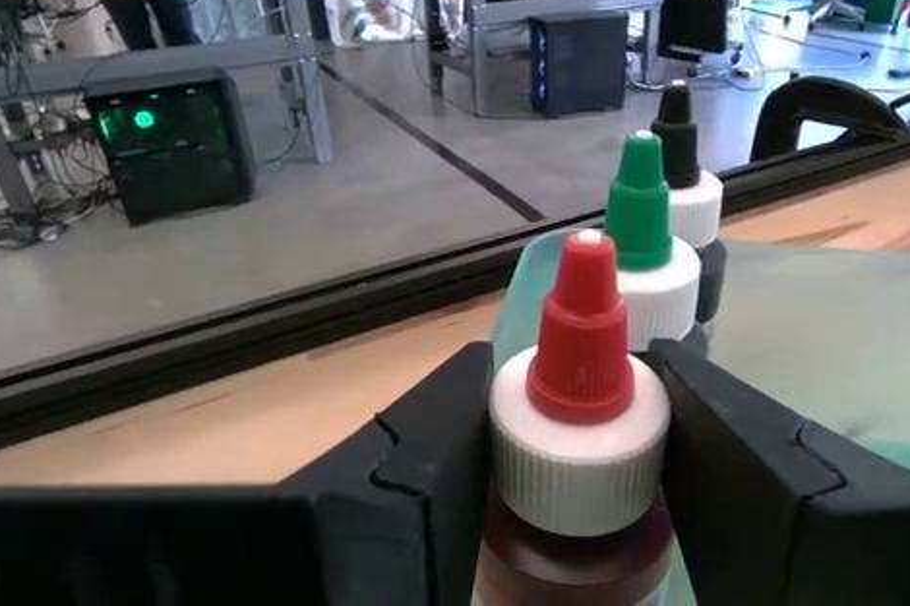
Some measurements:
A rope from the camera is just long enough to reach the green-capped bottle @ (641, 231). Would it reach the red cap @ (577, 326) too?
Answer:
Yes.
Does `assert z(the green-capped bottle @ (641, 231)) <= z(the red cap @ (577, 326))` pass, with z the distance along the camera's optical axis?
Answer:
No.
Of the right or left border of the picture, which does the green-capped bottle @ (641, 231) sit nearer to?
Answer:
Right.
